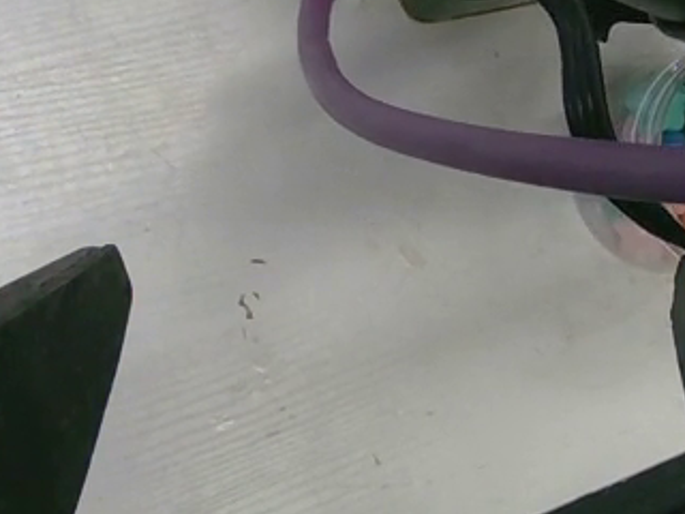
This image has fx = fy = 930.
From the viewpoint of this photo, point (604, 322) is 36 centimetres away.
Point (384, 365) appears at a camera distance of 34 centimetres.
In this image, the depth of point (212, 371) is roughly 32 centimetres.
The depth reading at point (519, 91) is 35 centimetres.
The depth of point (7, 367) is 11 centimetres.
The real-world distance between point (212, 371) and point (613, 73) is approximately 19 centimetres.
